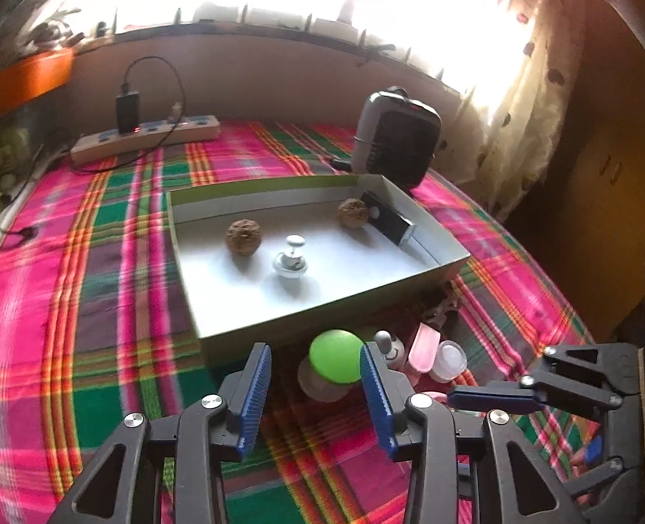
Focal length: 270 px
Please report the distance between the lens and point 421,370. Reply in plain English.
=> Relative to the camera, point 421,370 sits at a depth of 5.7 in.
Looking from the camera, how much further away is point 135,132 than point 152,425? Reply in plain English.
=> Along the optical axis, point 135,132 is offset behind point 152,425 by 9.9 in.
Distance from camera: which is greater, point 173,347 or point 271,465? Reply in plain English.
=> Out of point 173,347 and point 271,465, the one further from the camera is point 173,347.
How far does the camera sit from point 464,208? Reply in plain English.
=> Measured from the camera, point 464,208 is 16.6 in away.
Estimate the real-world distance between point 173,347 and point 152,425. Reply in plain English.
=> Straight-line distance, point 173,347 to point 152,425: 3.4 in.
is point 204,126 closer than 30 in to the camera
Reply YES or NO.
=> YES
For the log: distance between point 204,126 and point 135,132? Reply in plain English.
=> Measured in 3D, the distance from point 204,126 to point 135,132 is 4.6 in.
